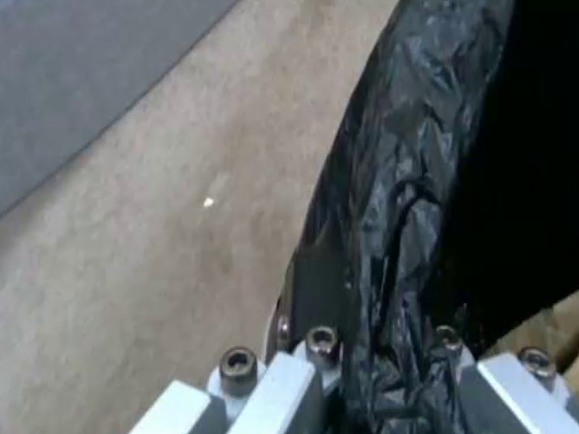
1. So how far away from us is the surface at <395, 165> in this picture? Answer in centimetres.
10.6 centimetres.
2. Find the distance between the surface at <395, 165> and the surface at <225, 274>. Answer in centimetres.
39.4 centimetres.
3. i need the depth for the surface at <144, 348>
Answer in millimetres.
442 millimetres.
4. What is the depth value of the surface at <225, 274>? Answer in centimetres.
48.3 centimetres.
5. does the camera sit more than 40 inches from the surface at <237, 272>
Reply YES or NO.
NO.
